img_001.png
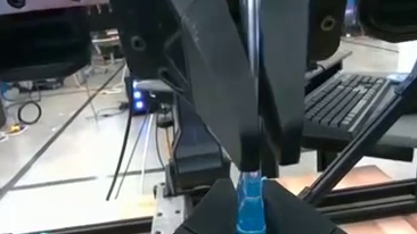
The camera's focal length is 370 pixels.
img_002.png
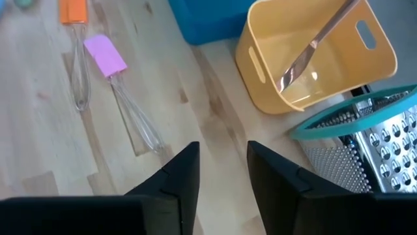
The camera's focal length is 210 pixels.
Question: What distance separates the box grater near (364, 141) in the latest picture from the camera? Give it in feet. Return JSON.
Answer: {"estimate_ft": 0.7}

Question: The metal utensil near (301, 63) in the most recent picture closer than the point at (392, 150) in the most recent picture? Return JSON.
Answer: {"estimate": false}

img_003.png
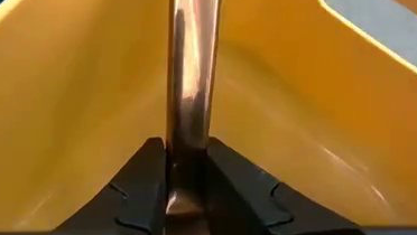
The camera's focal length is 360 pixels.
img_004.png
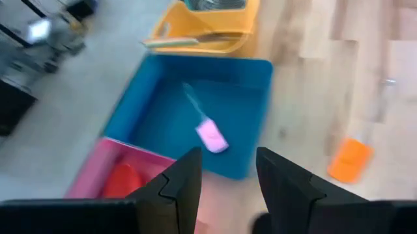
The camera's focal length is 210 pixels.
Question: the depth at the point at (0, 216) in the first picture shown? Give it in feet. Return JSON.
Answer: {"estimate_ft": 8.1}

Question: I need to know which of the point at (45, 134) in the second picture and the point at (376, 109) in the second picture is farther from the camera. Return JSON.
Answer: {"estimate": "point at (376, 109) in the second picture"}

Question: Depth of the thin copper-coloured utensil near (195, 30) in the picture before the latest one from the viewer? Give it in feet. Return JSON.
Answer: {"estimate_ft": 0.3}

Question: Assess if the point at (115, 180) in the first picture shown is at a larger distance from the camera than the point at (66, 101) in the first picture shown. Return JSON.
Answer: {"estimate": false}

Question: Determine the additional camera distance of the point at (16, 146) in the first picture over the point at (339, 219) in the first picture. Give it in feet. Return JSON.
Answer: {"estimate_ft": 10.6}

